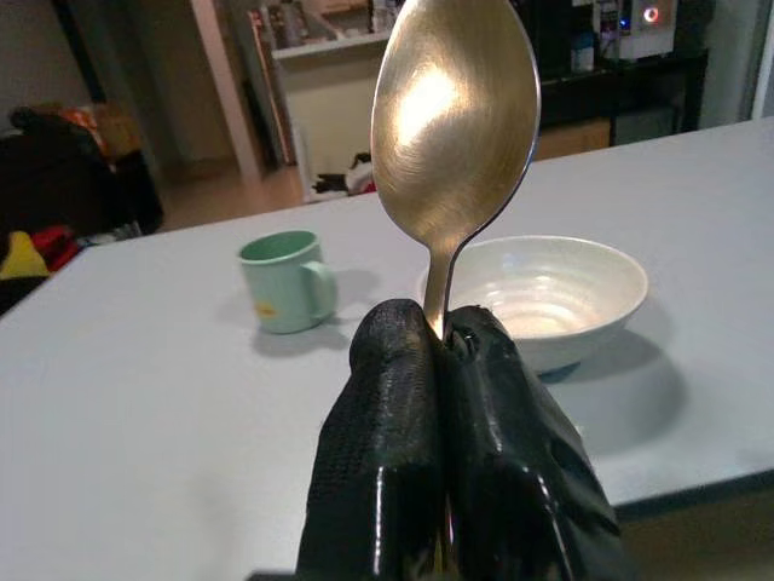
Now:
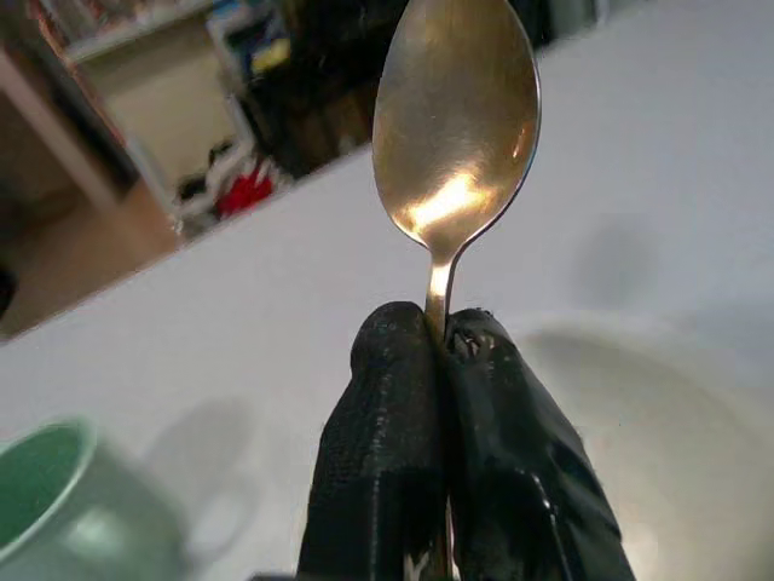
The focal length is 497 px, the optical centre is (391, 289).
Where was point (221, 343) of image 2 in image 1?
[351, 246]
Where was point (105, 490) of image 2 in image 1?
[292, 264]
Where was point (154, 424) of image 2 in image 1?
hidden
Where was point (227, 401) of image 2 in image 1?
[350, 271]
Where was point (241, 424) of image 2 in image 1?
[356, 281]
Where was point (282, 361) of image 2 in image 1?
[389, 260]
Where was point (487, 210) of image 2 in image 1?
moved
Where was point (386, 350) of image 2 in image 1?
on the gripper
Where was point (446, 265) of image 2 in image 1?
moved
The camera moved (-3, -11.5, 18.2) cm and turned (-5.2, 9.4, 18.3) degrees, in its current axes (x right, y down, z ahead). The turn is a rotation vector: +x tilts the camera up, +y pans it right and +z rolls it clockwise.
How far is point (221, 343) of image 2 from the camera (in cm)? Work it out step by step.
Match in image 1: (351, 246)
Lens distortion: small
Corrected for the turn = (351, 246) rotated by (5.2, -9.4, -18.3) degrees = (248, 228)
Disparity in y = 228 − 343 = -115 px
Pixels from centre = 228 − 289 = -61 px
Depth = (focal length × move down − pixels from centre × move ahead) ÷ disparity = (497 × (-11.5) − (-61) × 18.2) ÷ (-115) = (-5715.5 − (-1110.2)) ÷ (-115) = -4605.3 ÷ (-115) = 40.0 cm
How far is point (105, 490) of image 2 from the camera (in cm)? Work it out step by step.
Match in image 1: (292, 264)
Lens distortion: small
Corrected for the turn = (292, 264) rotated by (5.2, -9.4, -18.3) degrees = (194, 265)
Disparity in y = 265 − 490 = -225 px
Pixels from centre = 265 − 289 = -24 px
Depth = (focal length × move down − pixels from centre × move ahead) ÷ disparity = (497 × (-11.5) − (-24) × 18.2) ÷ (-225) = (-5715.5 − (-436.8)) ÷ (-225) = -5278.7 ÷ (-225) = 23.5 cm
